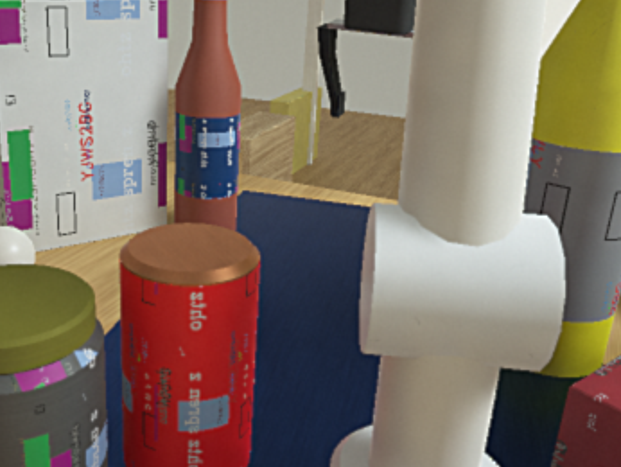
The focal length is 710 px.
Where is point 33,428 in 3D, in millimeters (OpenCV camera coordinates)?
(-109, 77, 268)

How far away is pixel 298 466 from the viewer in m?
0.376

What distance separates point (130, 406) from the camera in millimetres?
333

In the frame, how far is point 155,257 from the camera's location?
31.0 cm

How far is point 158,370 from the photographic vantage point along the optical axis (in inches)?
12.38

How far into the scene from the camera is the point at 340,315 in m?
0.536

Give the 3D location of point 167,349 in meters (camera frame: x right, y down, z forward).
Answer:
(-0.063, 0.052, 0.309)

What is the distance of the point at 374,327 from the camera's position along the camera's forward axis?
27.1 cm

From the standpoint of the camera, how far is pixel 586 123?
0.427 m

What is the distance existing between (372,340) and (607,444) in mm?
133

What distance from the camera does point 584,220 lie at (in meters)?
0.445

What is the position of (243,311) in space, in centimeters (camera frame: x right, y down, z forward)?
(-3.1, 3.5, 31.9)

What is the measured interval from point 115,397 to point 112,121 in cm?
27.6

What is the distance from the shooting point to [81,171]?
0.595 metres
